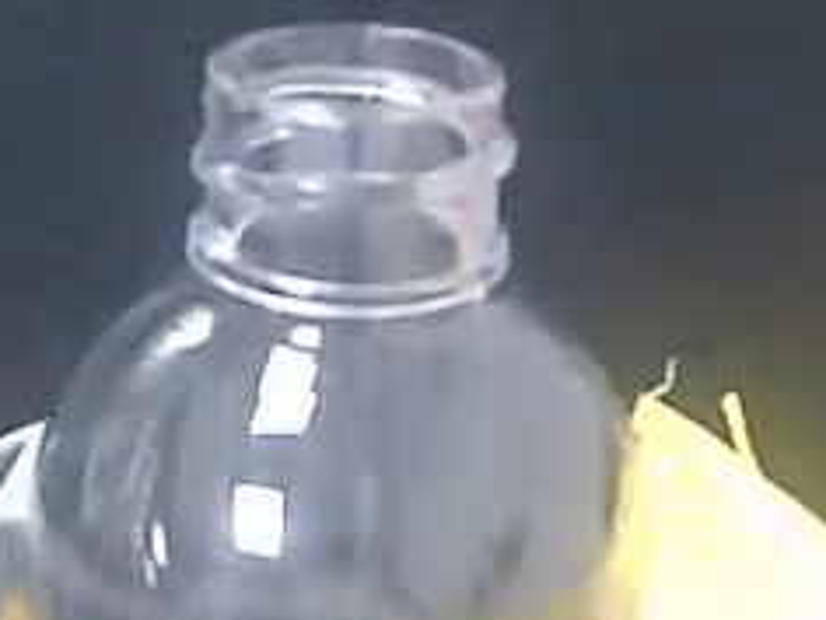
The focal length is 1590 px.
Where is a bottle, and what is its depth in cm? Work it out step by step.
Location: (330, 467)
Endpoints: (40, 530), (614, 530)
Size in pixels = 614 − 40 = 574 px
True size ≈ 3.8 cm
Distance from the camera = focal length × true size ÷ size in pixels = 1590 × 3.8 ÷ 574 = 10.5 cm
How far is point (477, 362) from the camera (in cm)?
10.6
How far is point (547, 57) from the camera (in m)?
0.318
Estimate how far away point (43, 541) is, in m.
0.109
